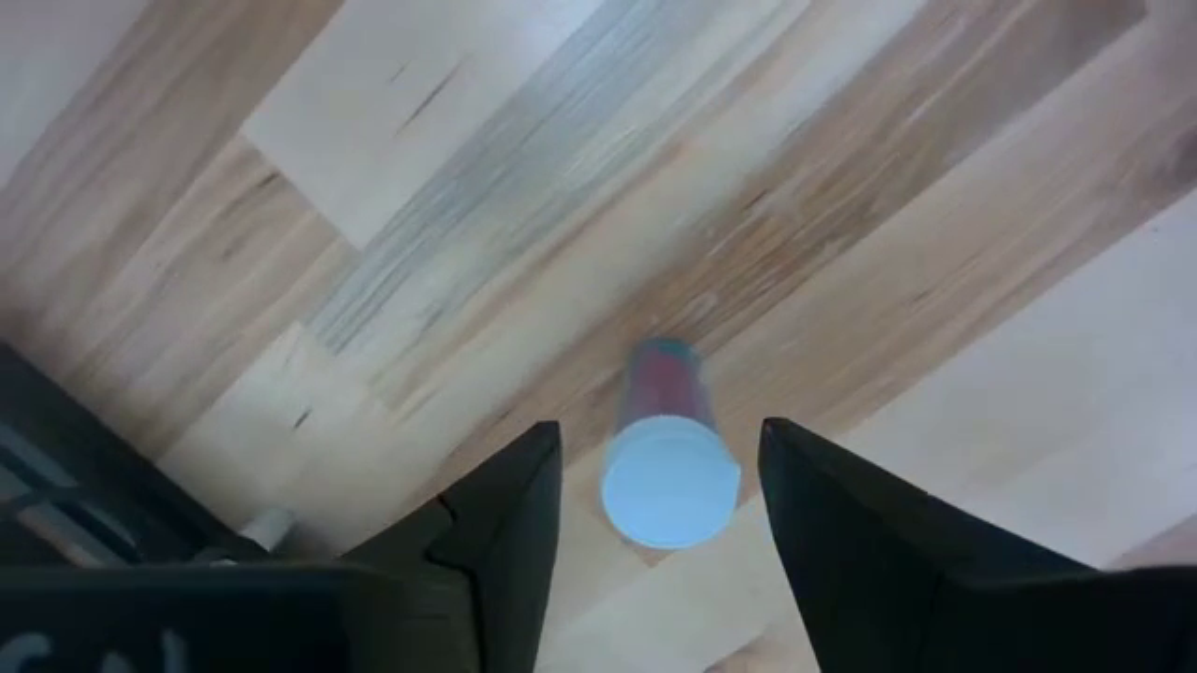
**How far back from the lens is the white cap near (670, 479)? Reply in plain English.**
I'd say 115mm.

**Does the width of the white cap near (670, 479) exceed 11mm?**
Yep

